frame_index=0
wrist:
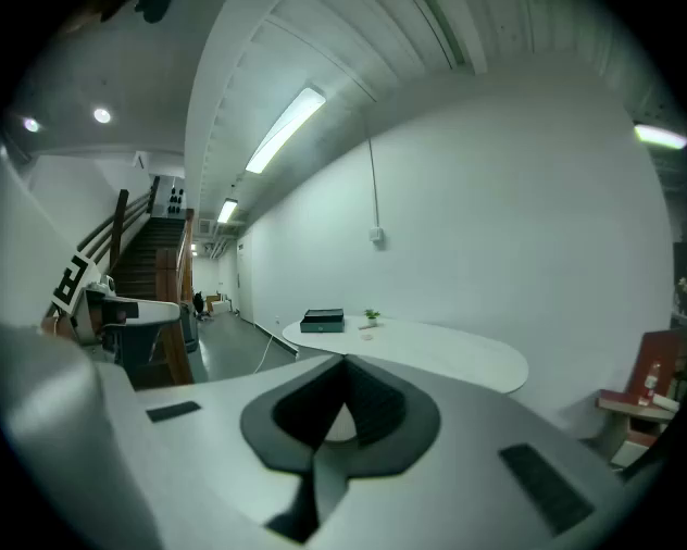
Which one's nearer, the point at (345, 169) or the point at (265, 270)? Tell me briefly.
The point at (345, 169), I think.
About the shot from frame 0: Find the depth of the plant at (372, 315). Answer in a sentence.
I'd estimate 94 centimetres.
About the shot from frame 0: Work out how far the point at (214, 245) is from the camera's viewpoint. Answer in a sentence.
It's 461 centimetres away.
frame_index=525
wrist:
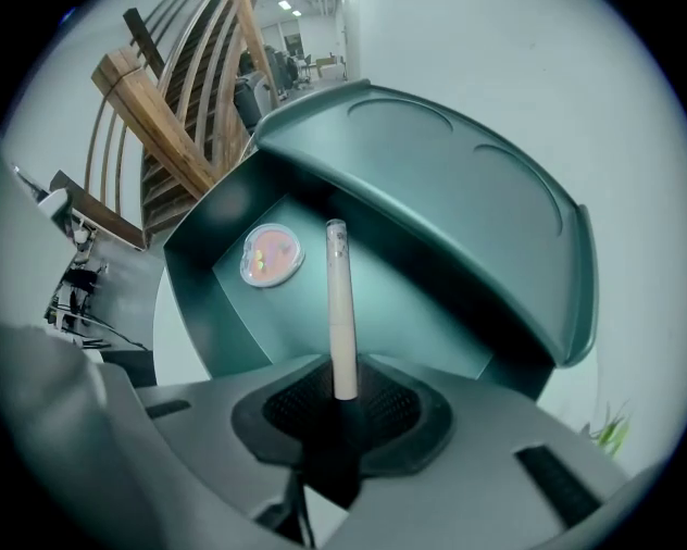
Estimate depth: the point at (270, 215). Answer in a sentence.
The point at (270, 215) sits about 14 centimetres away.
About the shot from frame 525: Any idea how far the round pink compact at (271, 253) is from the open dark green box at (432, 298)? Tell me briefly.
Straight line: 13 centimetres.
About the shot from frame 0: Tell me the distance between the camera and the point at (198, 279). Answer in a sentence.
The camera is 456 centimetres from the point at (198, 279).
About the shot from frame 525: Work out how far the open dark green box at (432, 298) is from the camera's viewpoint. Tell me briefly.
11 centimetres, roughly.
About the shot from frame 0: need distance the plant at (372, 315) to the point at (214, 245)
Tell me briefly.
Approximately 593 centimetres.
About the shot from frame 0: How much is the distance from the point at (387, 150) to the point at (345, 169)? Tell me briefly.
Roughly 43 centimetres in a straight line.
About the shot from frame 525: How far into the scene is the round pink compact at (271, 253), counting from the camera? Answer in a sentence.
The round pink compact at (271, 253) sits about 12 centimetres away.
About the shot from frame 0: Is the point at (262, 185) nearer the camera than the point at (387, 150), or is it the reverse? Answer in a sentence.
That would be the point at (387, 150).
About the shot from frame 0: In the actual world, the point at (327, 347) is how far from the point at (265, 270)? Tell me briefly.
About 226 centimetres, straight-line.
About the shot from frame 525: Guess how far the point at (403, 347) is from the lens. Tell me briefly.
About 10 centimetres from the camera.
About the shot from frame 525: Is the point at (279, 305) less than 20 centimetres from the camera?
Yes.
